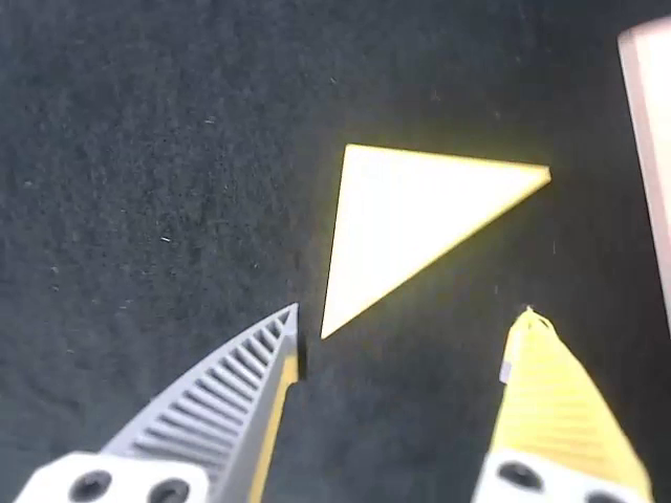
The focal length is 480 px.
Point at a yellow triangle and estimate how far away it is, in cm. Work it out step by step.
Position in the image: (409, 204)
Endpoints: (360, 146), (438, 257)
Size in the image = sqrt((438 - 360)^2 + (257 - 146)^2) = 136 px
Physical size ≈ 4.8 cm
Distance = focal length * physical size / size in the image = 480 * 4.8 / 136 = 16.9 cm
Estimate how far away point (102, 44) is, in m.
0.162
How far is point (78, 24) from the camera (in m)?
0.162
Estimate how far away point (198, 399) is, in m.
0.094
